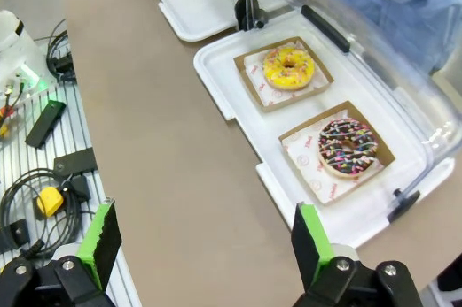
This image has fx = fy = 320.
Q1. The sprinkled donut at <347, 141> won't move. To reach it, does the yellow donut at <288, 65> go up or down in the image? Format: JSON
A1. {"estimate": "down"}

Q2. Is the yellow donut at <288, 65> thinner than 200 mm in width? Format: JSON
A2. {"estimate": true}

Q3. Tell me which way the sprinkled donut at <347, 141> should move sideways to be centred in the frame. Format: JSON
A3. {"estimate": "left"}

